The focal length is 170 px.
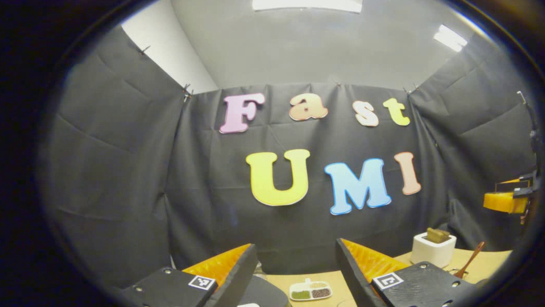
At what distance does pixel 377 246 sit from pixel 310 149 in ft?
2.647

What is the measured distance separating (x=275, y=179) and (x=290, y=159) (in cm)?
15.9

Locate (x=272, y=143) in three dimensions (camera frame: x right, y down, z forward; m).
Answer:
(-0.001, -0.073, 1.027)

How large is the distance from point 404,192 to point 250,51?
2.791m

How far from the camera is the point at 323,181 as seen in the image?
0.880 meters

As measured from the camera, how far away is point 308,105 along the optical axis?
1091mm

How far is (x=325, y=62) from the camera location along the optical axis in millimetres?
2109

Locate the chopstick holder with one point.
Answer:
[433, 249]

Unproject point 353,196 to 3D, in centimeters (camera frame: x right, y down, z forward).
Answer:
(45.6, 27.6, 82.4)

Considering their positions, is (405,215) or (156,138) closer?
(405,215)

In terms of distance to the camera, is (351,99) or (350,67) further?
(350,67)

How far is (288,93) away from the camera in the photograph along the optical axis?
1160 millimetres

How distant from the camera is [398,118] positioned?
960 millimetres

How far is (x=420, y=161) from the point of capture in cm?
83.7

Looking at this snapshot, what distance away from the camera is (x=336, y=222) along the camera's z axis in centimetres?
78.6

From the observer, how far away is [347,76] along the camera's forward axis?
2.253 m

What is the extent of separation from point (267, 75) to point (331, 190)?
2.491 meters

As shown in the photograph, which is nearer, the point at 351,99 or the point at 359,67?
the point at 351,99
